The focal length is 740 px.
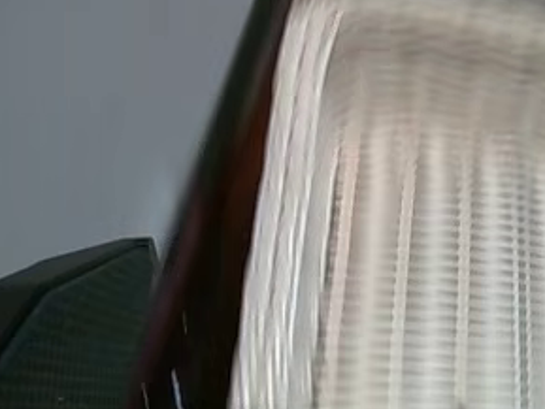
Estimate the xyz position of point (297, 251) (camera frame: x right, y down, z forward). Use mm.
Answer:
(8, 14, 218)

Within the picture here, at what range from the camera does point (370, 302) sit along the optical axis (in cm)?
26.7

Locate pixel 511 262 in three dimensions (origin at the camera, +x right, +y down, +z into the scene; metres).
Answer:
(0.093, 0.023, 0.279)

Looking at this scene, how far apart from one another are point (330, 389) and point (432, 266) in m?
0.060

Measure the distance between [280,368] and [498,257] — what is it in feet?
0.380

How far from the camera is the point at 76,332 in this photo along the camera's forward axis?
94 millimetres

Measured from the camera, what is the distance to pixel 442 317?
0.881 ft

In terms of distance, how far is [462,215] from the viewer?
0.282 meters

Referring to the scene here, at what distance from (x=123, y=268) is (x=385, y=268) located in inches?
7.01

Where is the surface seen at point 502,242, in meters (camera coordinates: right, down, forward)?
(0.090, 0.015, 0.281)

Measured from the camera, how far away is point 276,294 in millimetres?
215

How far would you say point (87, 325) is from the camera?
0.097 metres

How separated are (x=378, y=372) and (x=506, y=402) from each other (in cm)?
4.8

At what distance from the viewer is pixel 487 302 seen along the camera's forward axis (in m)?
0.273

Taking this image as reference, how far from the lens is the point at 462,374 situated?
0.855ft

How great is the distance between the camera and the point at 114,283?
10.4 centimetres
